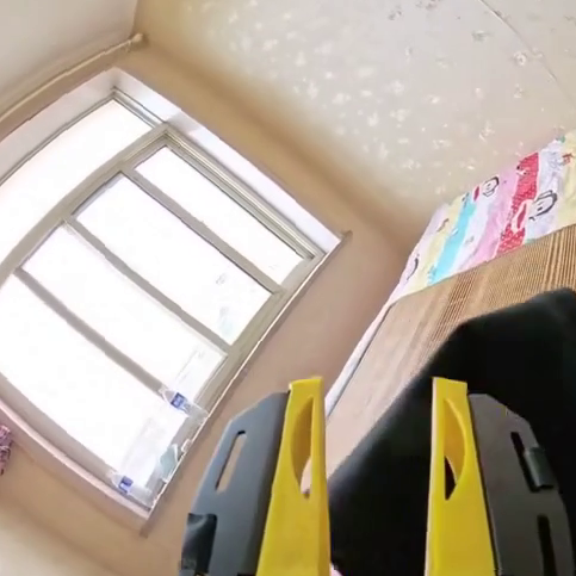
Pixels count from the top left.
Prompt: What distance separates pixel (377,96) from the camera? Give it in meters. Answer in JSON.
Response: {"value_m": 1.52}

Prompt: Tell me the distance from the viewpoint to pixel (378,283). Give it in meters. Answer in JSON.
Response: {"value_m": 1.88}

Prompt: Find the real distance, not the image one, between pixel (184,149) and pixel (237,288). Give it in meters. Answer in JSON.
Response: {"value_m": 0.98}

Prompt: Tell me the distance from the camera to pixel (237,288). Give it in meters. Answer in JSON.
Response: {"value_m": 1.87}

Prompt: Camera distance of pixel (444,268)? Give it in meters. Answer in JSON.
Response: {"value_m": 1.13}

Prompt: How far off is pixel (199,370) from whoever took this picture? Give it in meters. Answer in JSON.
Response: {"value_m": 1.62}

Prompt: Judging from the image, how far is pixel (330,196) from pixel (444,268)? Give it in meters. Answer in JSON.
Response: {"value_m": 1.07}

